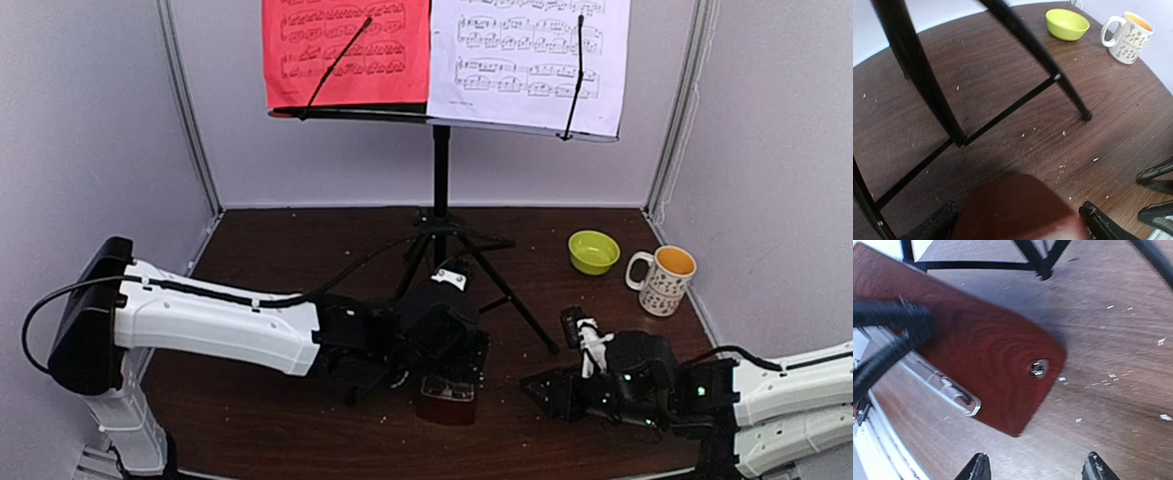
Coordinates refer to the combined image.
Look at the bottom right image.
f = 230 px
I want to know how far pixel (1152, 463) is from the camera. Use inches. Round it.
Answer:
6 inches.
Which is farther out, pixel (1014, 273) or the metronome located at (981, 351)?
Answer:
It would be pixel (1014, 273).
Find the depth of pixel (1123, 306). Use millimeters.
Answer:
Looks like 207 millimeters.
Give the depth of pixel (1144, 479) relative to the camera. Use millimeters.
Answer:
140 millimeters, roughly.
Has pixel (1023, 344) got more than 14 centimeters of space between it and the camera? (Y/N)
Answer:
Y
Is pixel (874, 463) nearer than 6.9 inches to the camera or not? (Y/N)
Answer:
N
